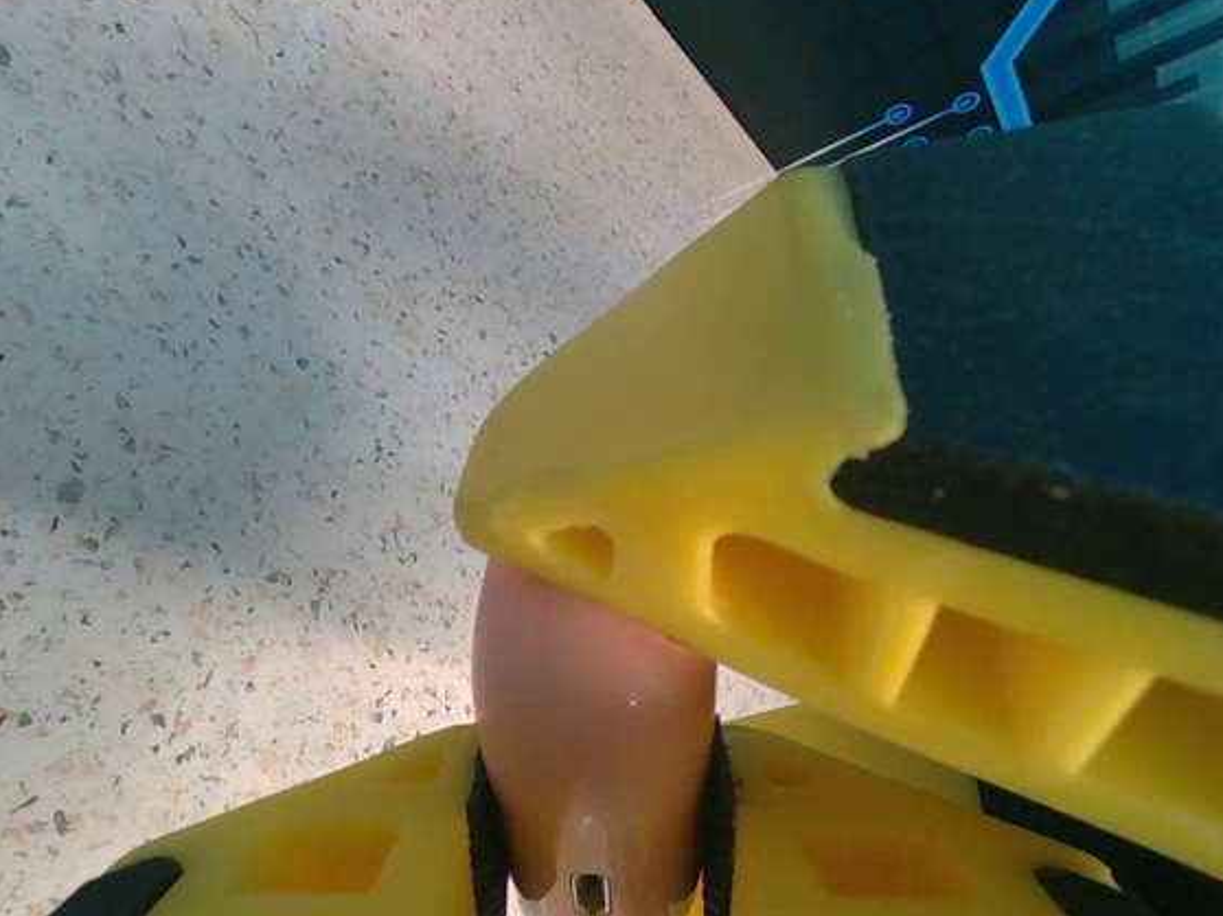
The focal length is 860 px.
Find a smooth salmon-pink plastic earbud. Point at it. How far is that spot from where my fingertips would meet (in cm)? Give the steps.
Where the fingertips would meet: pixel (603, 774), depth: about 9.3 cm
Smooth salmon-pink plastic earbud: pixel (595, 708), depth: about 6.9 cm
Forward = object depth - fingertip depth = 6.9 - 9.3 = -2.4 cm
Right of the fingertips: about -0.1 cm
Down from the fingertips: about -1.4 cm
Total distance = sqrt(forward^2 + right^2 + down^2) = sqrt((-2.4)^2 + (-0.1)^2 + (-1.4)^2) = 2.8 cm
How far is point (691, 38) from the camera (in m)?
0.490
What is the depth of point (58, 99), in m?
0.165
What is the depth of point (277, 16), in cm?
22.3
